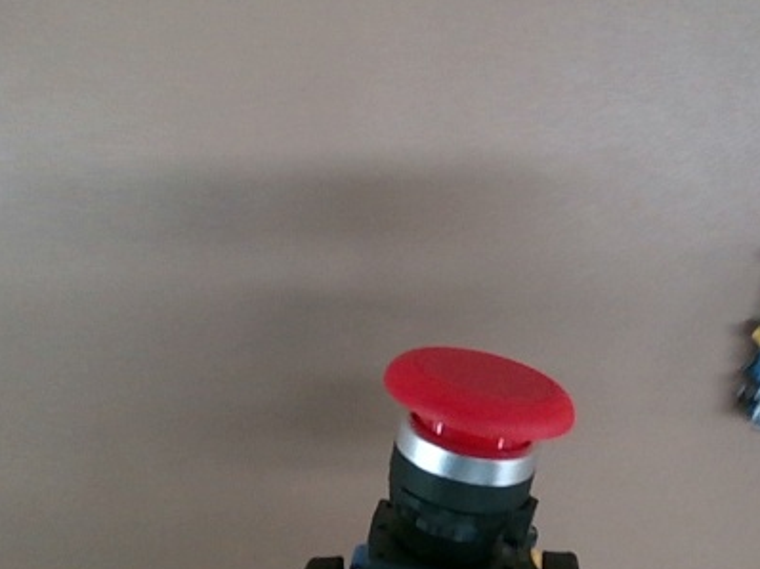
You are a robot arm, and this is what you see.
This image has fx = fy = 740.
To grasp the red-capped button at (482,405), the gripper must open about 36 millimeters.
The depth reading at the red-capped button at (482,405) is 139 millimeters.
